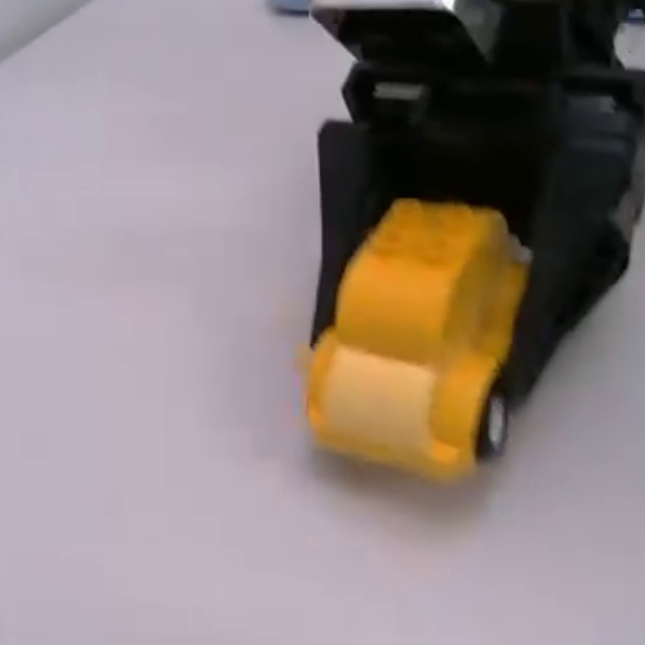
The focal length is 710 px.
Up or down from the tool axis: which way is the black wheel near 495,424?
Move the gripper down.
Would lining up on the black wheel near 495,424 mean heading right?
yes
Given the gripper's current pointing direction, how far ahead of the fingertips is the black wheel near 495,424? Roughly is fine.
11 cm more.
